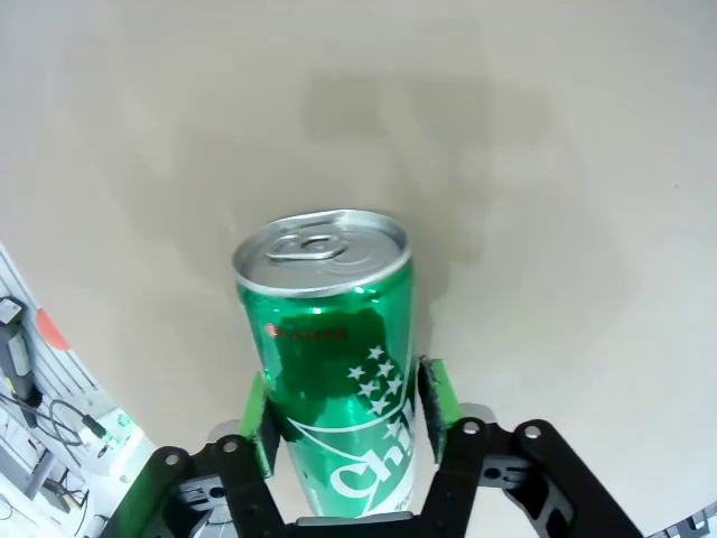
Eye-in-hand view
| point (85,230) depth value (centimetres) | 16.9 |
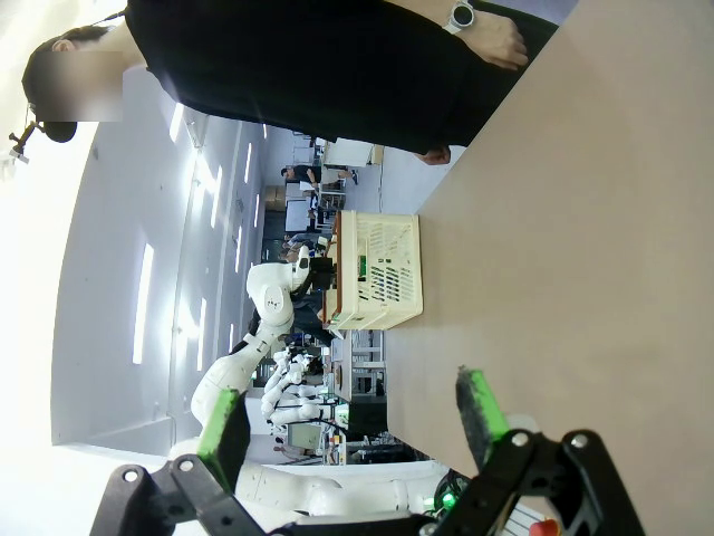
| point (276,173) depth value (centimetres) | 476.5 |
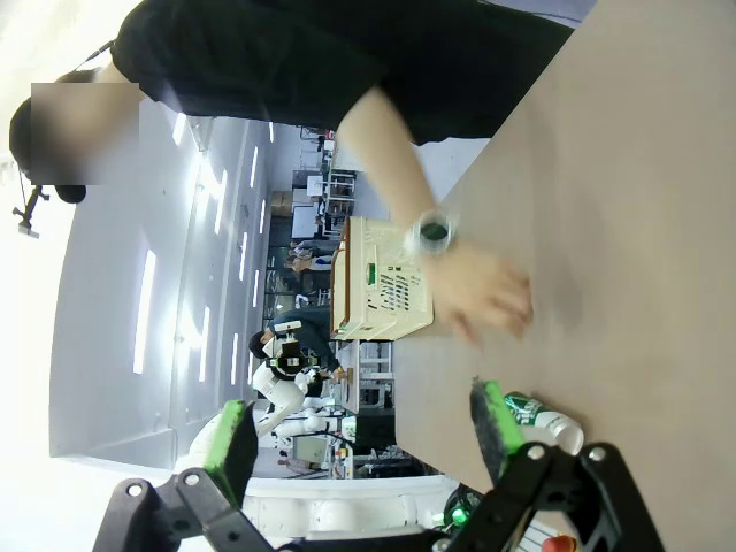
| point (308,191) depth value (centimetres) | 486.2 |
